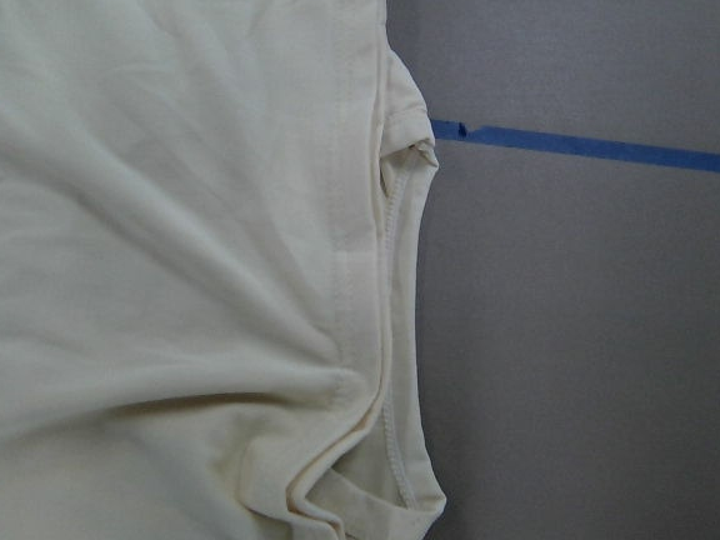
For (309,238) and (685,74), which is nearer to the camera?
(309,238)

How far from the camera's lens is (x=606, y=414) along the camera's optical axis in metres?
0.25

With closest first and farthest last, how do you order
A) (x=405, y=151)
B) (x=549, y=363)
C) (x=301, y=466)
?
(x=301, y=466) → (x=549, y=363) → (x=405, y=151)

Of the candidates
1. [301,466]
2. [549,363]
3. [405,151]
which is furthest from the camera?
[405,151]

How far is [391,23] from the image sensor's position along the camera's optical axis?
299mm

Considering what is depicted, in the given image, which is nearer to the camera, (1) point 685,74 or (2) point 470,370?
(2) point 470,370

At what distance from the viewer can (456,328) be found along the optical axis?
260 mm

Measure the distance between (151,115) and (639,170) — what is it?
0.24 meters

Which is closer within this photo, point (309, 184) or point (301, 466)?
point (301, 466)

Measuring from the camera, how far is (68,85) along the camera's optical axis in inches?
10.99

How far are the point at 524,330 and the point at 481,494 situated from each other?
74mm

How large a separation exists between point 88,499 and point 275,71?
0.684 feet

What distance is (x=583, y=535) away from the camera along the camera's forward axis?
24.0 cm

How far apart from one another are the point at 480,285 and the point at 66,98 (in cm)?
21.4

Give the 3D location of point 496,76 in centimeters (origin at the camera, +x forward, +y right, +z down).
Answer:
(29.3, 6.9, -9.8)

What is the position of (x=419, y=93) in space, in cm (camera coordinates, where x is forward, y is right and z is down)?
(27.9, 2.9, -8.5)

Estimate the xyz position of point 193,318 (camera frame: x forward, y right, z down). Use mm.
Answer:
(248, -71, 21)

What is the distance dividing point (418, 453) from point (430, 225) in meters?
0.10

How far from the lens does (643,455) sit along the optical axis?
0.25 meters

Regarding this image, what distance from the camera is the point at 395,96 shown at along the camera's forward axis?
0.28 m

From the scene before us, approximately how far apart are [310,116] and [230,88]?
0.04 meters

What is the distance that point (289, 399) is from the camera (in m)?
0.24

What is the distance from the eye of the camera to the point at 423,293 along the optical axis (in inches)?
10.38
